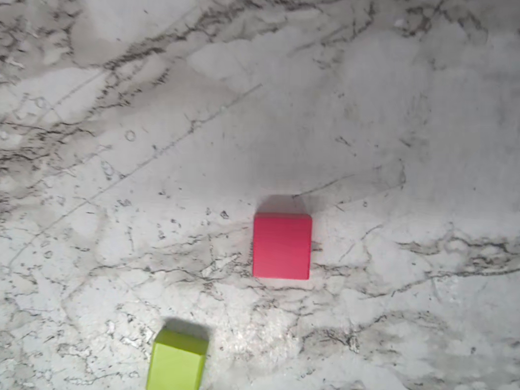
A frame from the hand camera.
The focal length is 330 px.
Input: If every pixel's x is replaced by image width minus x, does the pinkish-red cube at (282, 246) then sit to the right or left of the lime-green cube at (176, 366)?
[1] right
[2] left
Output: [2] left
Input: If this photo were flipped top to bottom, would the lime-green cube at (176, 366) appear to the right or left of the pinkish-red cube at (282, 246)?
[1] right
[2] left
Output: [2] left
